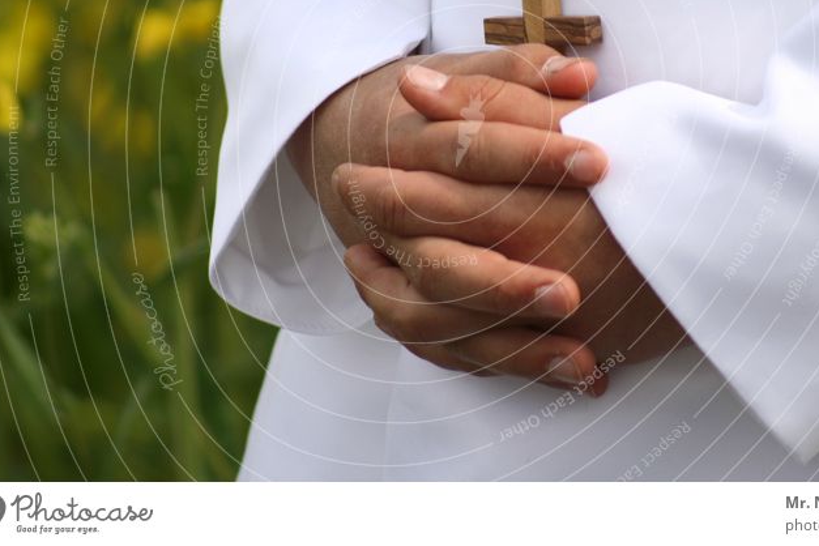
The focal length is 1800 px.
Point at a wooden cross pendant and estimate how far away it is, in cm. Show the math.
Pixel: (542, 17)
Endpoints: (485, 18), (602, 29)
Size in the image = sqrt((602 - 485)**2 + (29 - 18)**2) = 118 px
Physical size ~ 3.0 cm
Depth = focal length * physical size / size in the image = 1800 * 3.0 / 118 = 45.8 cm
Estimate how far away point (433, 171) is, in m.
0.46
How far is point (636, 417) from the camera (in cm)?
46.4
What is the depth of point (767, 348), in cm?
43.7
